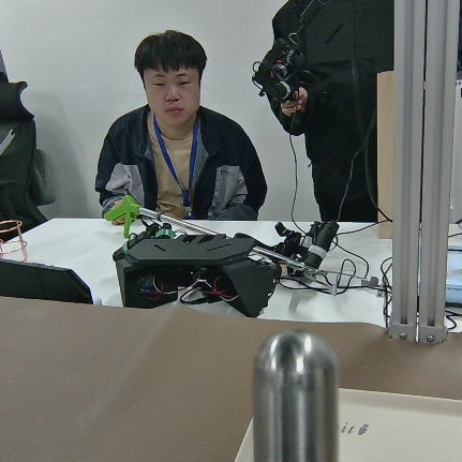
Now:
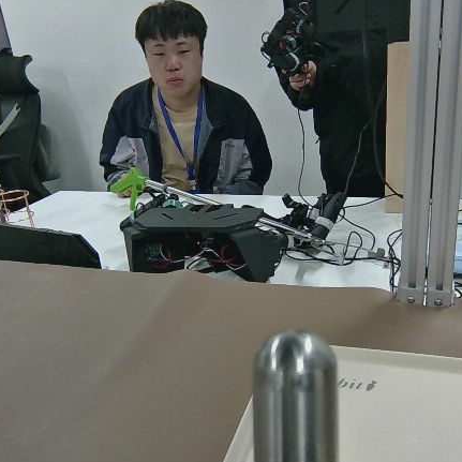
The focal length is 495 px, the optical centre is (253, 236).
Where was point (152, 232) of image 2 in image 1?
[144, 264]
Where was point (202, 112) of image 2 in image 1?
[197, 139]
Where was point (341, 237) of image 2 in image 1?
[334, 265]
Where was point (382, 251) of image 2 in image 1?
[375, 279]
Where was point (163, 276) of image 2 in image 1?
[154, 311]
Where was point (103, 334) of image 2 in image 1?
[93, 376]
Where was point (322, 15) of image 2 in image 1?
[311, 46]
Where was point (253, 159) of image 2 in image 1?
[248, 184]
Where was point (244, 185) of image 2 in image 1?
[239, 210]
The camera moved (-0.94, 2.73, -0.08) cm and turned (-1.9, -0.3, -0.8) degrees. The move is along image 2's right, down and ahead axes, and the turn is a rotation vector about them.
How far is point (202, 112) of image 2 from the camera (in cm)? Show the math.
Match in image 1: (197, 139)
Lens distortion: small
Corrected for the turn = (197, 139) rotated by (1.9, 0.3, 0.8) degrees = (201, 121)
Disparity in y = 121 - 112 = 9 px, too small to triangulate
Depth by eye ≈ 152.8 cm
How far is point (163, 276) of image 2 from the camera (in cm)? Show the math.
Match in image 1: (154, 311)
Lens distortion: small
Corrected for the turn = (154, 311) rotated by (1.9, 0.3, 0.8) degrees = (156, 293)
Disparity in y = 293 - 276 = 17 px
Pixels from centre = 293 - 236 = 57 px
Depth = (focal length · move down - pixels from centre · move ahead) / disparity = (495 · 2.73 - 57 · (-0.08)) / 17 = (1351.35 - (-4.56)) / 17 = 1355.91 / 17 = 79.8 cm
